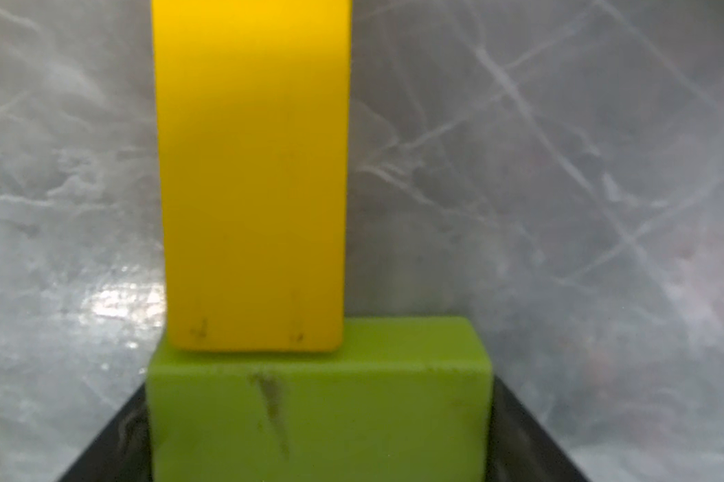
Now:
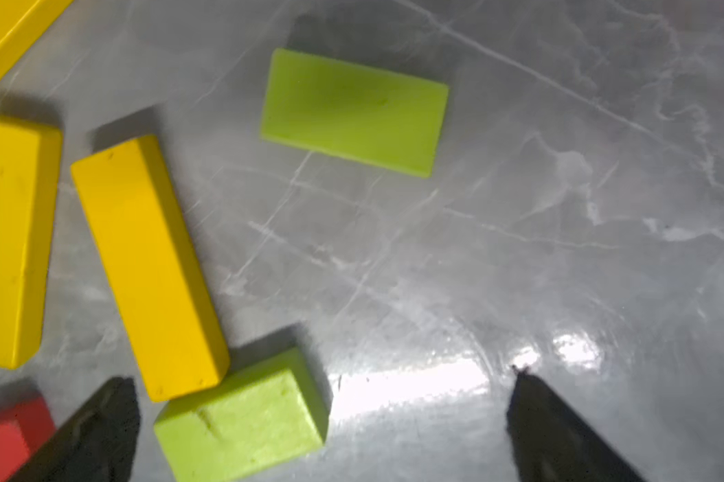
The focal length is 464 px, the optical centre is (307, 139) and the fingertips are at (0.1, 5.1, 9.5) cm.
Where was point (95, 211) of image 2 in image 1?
out of view
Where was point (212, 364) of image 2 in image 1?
[340, 313]
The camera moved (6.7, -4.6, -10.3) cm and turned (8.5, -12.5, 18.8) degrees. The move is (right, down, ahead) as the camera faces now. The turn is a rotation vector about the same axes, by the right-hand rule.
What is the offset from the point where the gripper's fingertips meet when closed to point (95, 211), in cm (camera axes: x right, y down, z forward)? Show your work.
Same point in image 1: out of view, so can't triangulate
Depth by eye ≈ 17.6 cm
Right of the camera = (x - centre x) × depth / focal length = (95 - 307) × 17.6 / 464 = -8.0 cm
Down from the camera = (y - centre y) × depth / focal length = (211 - 139) × 17.6 / 464 = 2.7 cm
From the fingertips = (right, down, depth) - fingertips = (-8.0, 2.7, 17.6) - (0.1, 5.1, 9.5) = (-8.1, -2.4, 8.1) cm
Would the fingertips close on that exact spot? no
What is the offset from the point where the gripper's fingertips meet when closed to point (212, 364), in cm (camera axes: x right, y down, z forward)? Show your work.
Same point in image 1: (340, 313)
Lens distortion: small
Without the rotation = (340, 313) rotated by (-8.5, 12.5, -18.8) degrees = (525, 368)
Shift in x = 525 - 212 = 313 px
Pixels from centre = 525 - 307 = 218 px
Depth = (focal length × move right - pixels from centre × move ahead) / shift = (464 × 6.7 - 218 × (-10.3)) / 313 = (3108.8 - (-2245.4)) / 313 = 5354.2 / 313 = 17.1 cm
Right of the camera ≈ -3.5 cm
Down from the camera ≈ 7.8 cm
From the fingertips = (right, down, depth) - fingertips = (-3.5, 7.8, 17.1) - (0.1, 5.1, 9.5) = (-3.6, 2.7, 7.6) cm
Would the fingertips close on that exact spot? no
